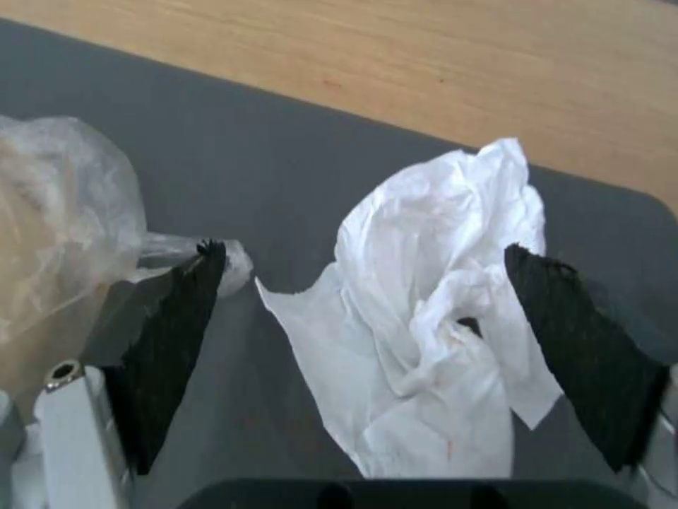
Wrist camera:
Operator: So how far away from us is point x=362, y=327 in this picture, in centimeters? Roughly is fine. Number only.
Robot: 12
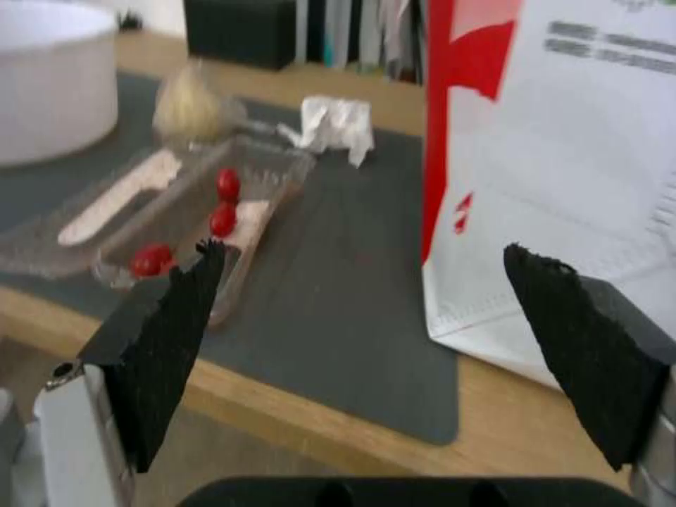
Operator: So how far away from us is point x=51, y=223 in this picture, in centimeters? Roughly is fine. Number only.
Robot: 29
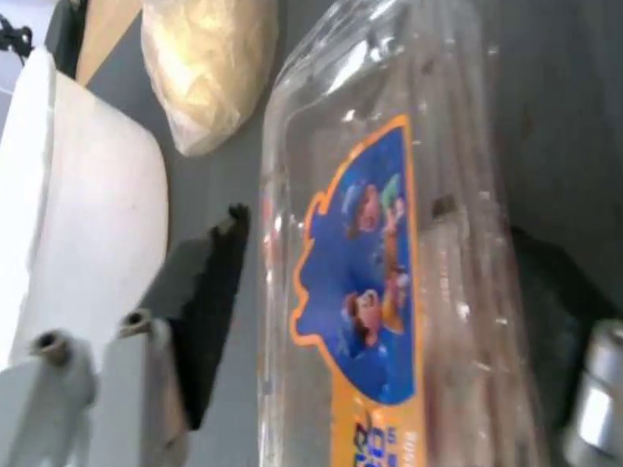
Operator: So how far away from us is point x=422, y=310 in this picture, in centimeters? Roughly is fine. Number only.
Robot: 10
